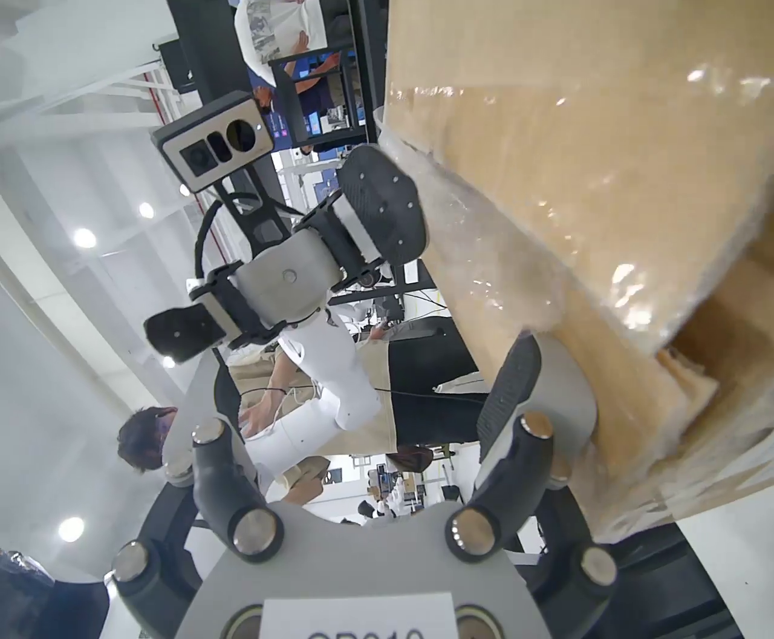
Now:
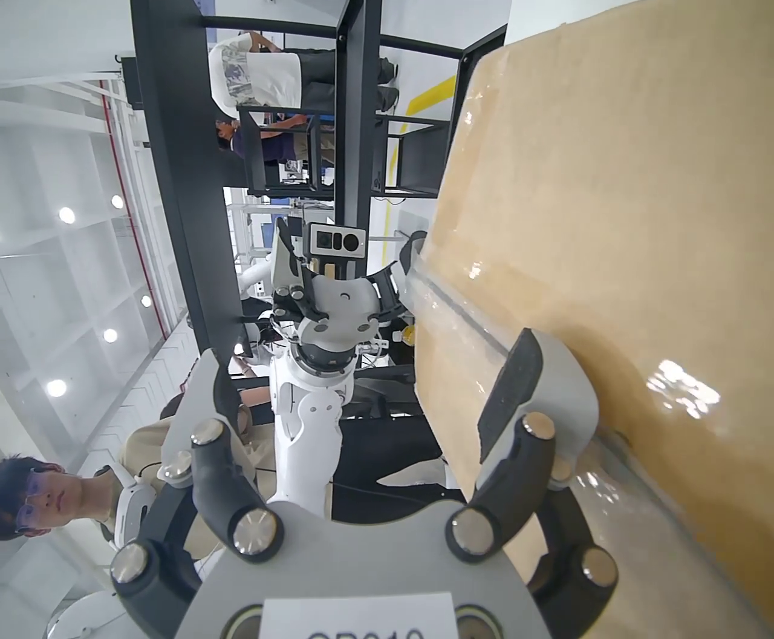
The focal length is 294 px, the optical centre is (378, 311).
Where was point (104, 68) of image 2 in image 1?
[145, 60]
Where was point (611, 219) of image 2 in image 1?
[418, 35]
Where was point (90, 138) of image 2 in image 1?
[149, 134]
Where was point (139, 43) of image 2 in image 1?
[178, 27]
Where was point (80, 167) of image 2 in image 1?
[147, 163]
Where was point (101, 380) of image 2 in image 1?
hidden
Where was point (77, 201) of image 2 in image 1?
[151, 196]
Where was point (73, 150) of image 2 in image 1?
[137, 148]
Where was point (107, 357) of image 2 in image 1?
hidden
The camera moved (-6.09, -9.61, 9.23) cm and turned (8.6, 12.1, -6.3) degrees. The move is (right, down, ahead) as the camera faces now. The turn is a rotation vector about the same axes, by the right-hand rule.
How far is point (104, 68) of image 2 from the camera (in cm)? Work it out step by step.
In image 1: (145, 60)
Lens distortion: too large to triangulate
Estimated depth ≈ 247.5 cm
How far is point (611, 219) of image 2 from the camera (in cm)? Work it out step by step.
In image 1: (418, 35)
Lens distortion: too large to triangulate
Estimated depth ≈ 7.7 cm
